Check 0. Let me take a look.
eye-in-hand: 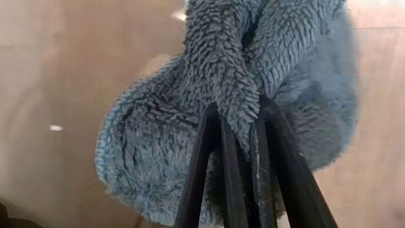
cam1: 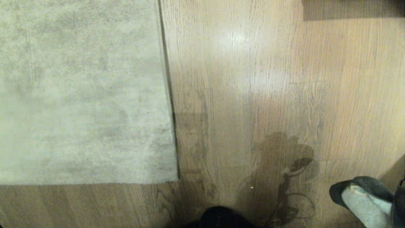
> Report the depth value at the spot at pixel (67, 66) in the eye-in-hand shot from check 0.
approx. 47.6 centimetres
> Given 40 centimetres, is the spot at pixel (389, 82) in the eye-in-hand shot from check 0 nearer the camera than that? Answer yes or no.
no
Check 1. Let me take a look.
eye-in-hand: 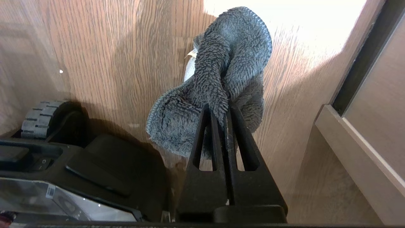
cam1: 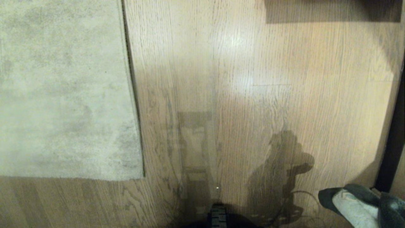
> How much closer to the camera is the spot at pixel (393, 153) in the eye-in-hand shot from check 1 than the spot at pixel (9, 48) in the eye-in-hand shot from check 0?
15.9 centimetres
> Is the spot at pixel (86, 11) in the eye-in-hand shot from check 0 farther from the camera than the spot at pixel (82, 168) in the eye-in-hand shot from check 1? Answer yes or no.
yes
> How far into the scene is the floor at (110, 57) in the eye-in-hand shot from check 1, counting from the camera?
approx. 43.9 centimetres
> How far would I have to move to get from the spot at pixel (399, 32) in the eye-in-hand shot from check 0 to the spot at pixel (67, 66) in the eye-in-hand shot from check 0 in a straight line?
approx. 34.9 centimetres
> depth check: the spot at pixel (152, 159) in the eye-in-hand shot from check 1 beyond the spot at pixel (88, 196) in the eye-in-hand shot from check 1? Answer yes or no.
yes
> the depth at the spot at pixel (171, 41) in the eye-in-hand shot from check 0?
approx. 46.2 centimetres
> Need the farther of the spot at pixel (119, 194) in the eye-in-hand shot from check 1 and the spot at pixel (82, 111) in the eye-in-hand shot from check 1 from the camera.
the spot at pixel (82, 111) in the eye-in-hand shot from check 1
